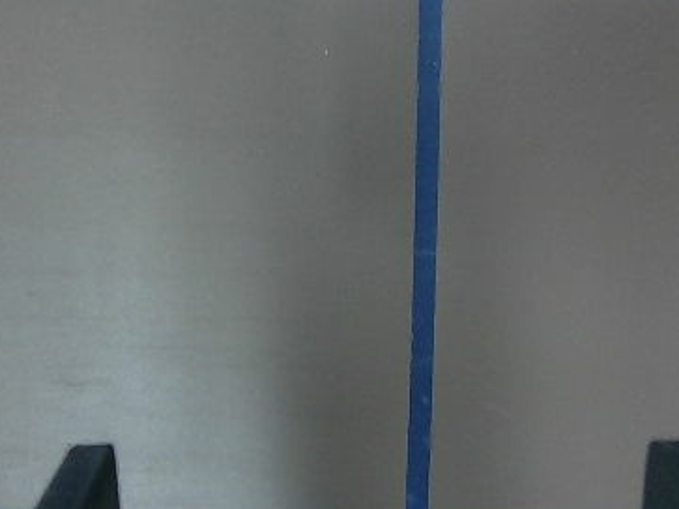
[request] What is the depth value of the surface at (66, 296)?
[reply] Approx. 37.1 centimeters.
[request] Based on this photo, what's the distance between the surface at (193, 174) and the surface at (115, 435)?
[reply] Approx. 11.8 centimeters.
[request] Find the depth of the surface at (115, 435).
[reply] Approx. 37.9 centimeters.
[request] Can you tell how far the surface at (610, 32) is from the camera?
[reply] Approx. 36.6 centimeters.
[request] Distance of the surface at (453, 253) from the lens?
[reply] Approx. 37.4 centimeters.
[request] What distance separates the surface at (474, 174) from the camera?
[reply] Approx. 37.1 centimeters.
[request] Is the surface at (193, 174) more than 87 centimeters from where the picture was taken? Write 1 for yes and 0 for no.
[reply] 0
